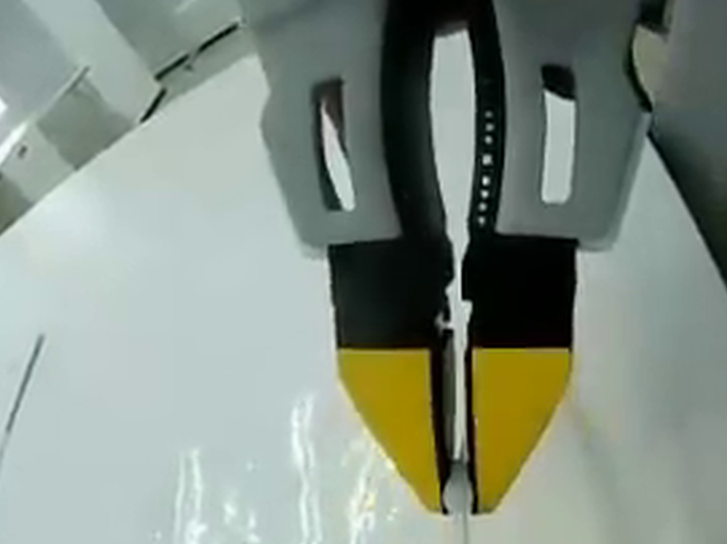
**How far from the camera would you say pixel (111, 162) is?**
about 86.6 cm

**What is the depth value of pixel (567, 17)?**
about 10.0 cm

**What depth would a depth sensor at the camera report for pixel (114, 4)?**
about 446.3 cm

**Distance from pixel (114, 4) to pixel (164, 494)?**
about 539.2 cm

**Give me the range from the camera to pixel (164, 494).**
about 30.3 cm

